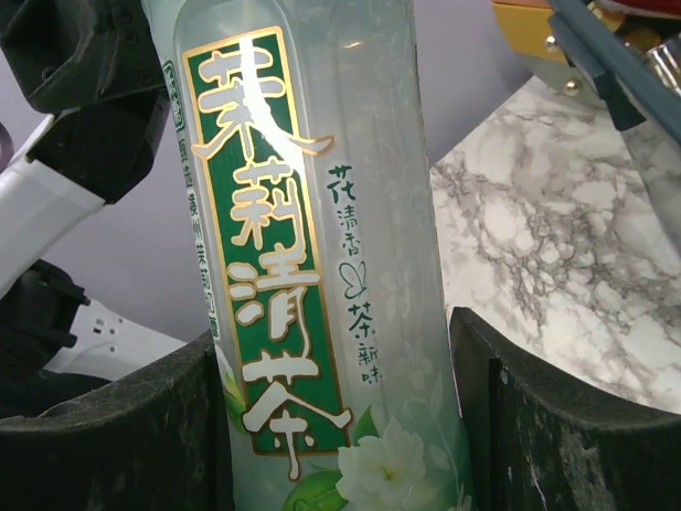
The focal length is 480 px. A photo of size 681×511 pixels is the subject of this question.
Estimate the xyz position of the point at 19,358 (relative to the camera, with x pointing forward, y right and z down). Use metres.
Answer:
(0.449, -0.287, 0.092)

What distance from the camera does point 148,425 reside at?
0.075 m

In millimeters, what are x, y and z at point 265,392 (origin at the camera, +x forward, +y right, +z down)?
(92, -14, 26)

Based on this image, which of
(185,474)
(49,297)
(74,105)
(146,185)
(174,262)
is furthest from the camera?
(174,262)

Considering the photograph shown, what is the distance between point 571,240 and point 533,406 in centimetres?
55.4

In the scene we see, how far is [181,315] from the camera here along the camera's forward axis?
0.870 m

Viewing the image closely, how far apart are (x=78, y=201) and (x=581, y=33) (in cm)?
32.9

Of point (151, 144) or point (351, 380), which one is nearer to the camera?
point (351, 380)

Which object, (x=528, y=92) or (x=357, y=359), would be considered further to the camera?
(x=528, y=92)

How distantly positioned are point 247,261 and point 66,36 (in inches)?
5.14

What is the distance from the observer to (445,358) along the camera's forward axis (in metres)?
0.100

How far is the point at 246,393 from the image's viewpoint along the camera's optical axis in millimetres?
93

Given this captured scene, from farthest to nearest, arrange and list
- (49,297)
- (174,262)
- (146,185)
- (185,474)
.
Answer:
1. (174,262)
2. (146,185)
3. (49,297)
4. (185,474)

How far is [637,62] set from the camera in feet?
0.666

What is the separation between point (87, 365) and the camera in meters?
0.486

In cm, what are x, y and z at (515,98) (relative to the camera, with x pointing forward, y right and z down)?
(75.8, 28.6, -25.6)

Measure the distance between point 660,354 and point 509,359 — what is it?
1.457 ft

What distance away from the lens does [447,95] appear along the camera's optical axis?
78.4 centimetres

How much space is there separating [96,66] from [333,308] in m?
0.135

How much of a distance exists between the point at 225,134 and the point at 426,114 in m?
0.751

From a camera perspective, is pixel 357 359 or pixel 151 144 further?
pixel 151 144

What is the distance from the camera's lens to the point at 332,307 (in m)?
0.090

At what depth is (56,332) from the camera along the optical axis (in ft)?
1.495
